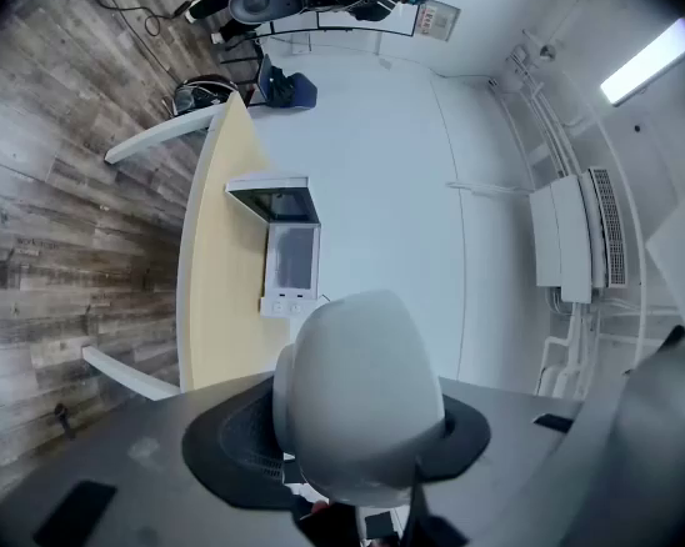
Work out whether the microwave seen at (285, 254) or the point at (485, 142) is the more distant one. -> point at (485, 142)
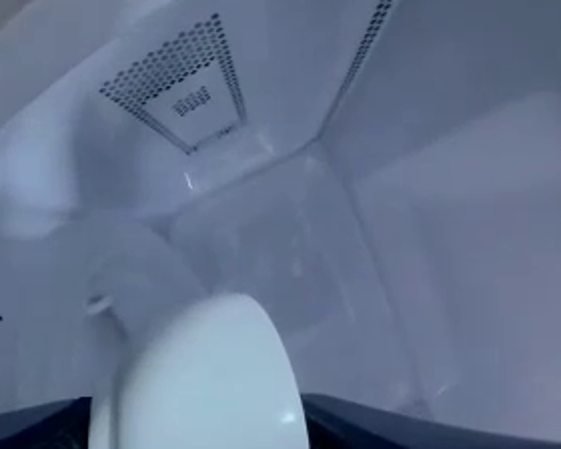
Work out whether the point at (353, 233) or the white bowl seen at (209, 421) is the more distant one. -> point at (353, 233)
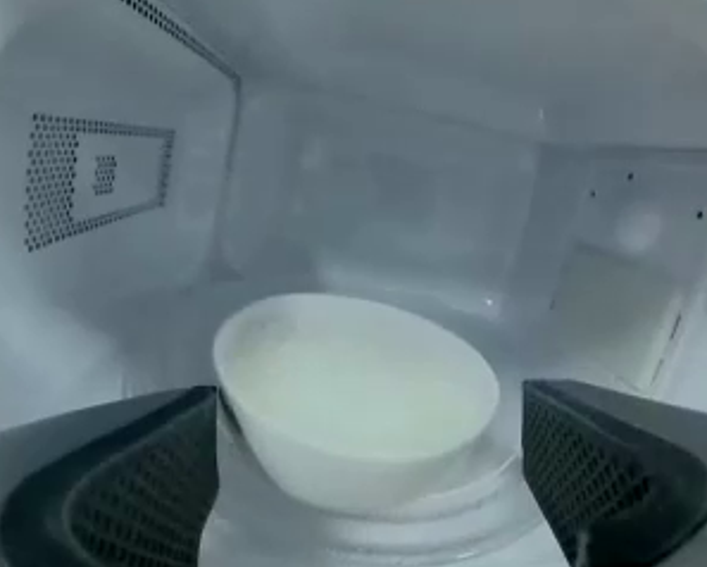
Work out whether the point at (574, 346) or the point at (327, 251) is the more distant one. -> point at (327, 251)
